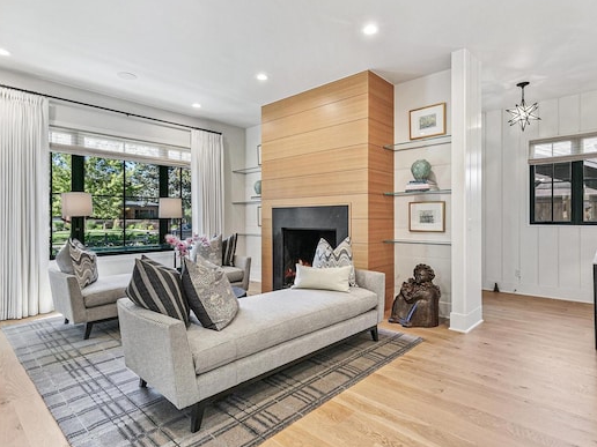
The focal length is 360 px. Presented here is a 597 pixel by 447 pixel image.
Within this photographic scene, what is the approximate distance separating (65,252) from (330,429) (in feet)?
9.93

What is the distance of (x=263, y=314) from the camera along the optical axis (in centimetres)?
246

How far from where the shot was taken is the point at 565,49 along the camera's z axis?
3.31 m

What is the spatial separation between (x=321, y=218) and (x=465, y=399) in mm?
2647

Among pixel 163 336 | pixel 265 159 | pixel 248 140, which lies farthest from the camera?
pixel 248 140

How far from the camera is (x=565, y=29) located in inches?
116

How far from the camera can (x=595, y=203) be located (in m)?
4.52

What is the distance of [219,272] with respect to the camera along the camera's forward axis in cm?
238

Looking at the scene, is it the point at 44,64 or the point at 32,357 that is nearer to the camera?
the point at 32,357

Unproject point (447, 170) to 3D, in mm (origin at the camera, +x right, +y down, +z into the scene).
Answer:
(1652, -593, 3903)

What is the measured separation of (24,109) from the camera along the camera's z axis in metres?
4.15

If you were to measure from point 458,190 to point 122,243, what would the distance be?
14.7ft

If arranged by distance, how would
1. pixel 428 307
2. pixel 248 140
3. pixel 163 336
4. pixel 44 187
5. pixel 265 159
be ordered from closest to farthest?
pixel 163 336 → pixel 428 307 → pixel 44 187 → pixel 265 159 → pixel 248 140

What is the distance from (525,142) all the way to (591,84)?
100 centimetres

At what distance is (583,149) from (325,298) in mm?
4174

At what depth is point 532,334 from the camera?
337 centimetres

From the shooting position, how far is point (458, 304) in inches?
138

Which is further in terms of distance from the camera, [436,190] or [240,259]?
[240,259]

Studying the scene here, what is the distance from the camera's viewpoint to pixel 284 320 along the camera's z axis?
2452 millimetres

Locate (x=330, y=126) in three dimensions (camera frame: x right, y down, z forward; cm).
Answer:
(39, -119, 433)

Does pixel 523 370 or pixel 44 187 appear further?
pixel 44 187

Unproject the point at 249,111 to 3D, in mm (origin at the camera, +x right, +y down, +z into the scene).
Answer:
(-759, -1750, 5564)

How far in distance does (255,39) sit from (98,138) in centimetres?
279
